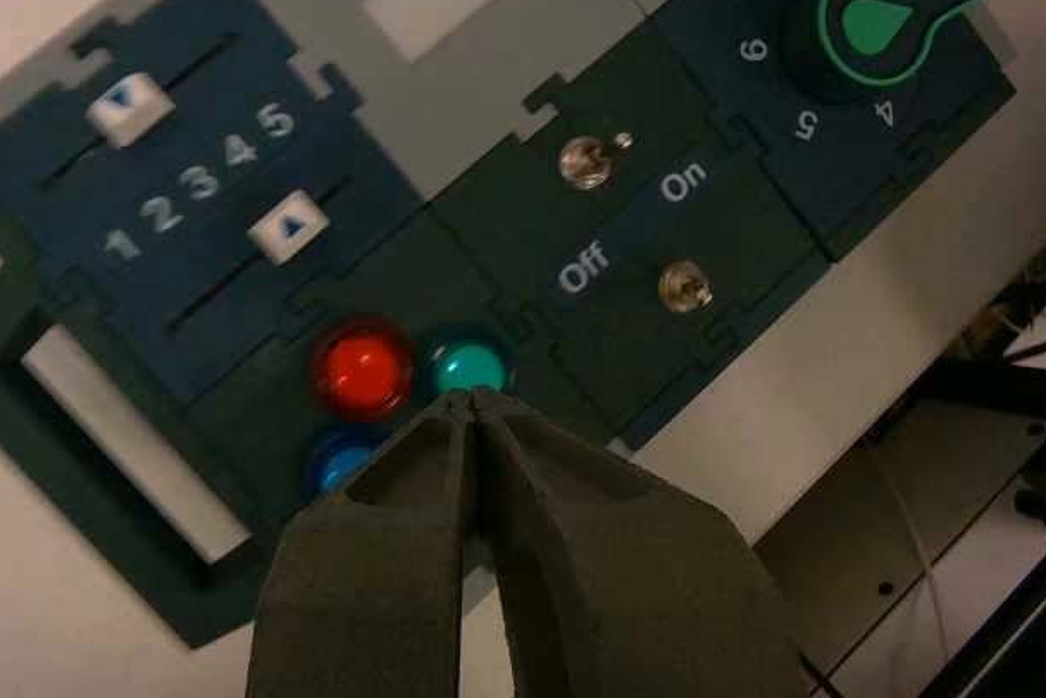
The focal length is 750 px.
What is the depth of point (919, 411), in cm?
53.6
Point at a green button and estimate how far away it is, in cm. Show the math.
Location: (467, 362)
Endpoints: (435, 368), (504, 364)
Size in the image = √((504 − 435)² + (368 − 364)²) = 69 px
Physical size ≈ 2.2 cm
Distance = focal length × physical size / size in the image = 750 × 2.2 / 69 = 23.9 cm
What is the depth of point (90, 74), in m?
0.223
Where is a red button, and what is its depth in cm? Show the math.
Location: (366, 369)
Endpoints: (316, 371), (410, 371)
Size in the image = 410 − 316 = 94 px
Physical size ≈ 2.9 cm
Distance = focal length × physical size / size in the image = 750 × 2.9 / 94 = 23.1 cm
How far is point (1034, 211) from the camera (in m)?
0.363
